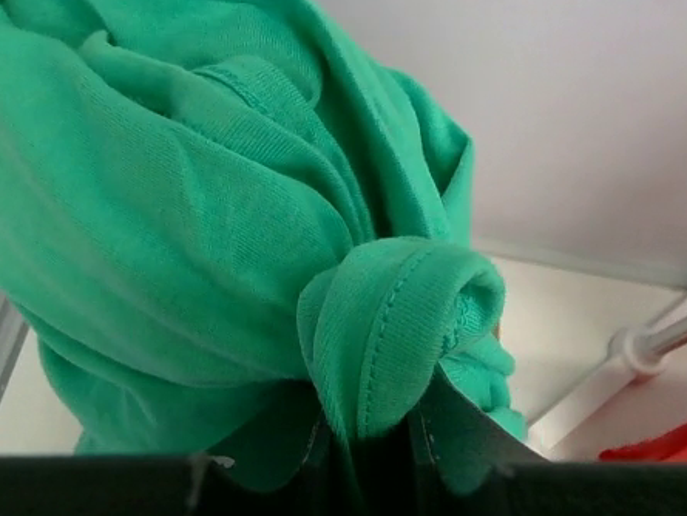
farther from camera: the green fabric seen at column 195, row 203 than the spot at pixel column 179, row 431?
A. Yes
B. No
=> B
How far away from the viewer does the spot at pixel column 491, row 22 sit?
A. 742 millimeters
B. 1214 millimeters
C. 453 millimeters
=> C
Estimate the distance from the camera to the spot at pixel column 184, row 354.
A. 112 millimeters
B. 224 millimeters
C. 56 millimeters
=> A
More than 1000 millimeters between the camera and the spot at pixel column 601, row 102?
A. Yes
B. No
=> B
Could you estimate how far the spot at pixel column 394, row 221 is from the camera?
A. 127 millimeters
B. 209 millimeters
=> A
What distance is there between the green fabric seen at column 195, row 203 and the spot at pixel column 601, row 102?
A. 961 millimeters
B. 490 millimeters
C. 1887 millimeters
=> B
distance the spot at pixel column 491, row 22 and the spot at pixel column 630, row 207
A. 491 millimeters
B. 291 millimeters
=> B
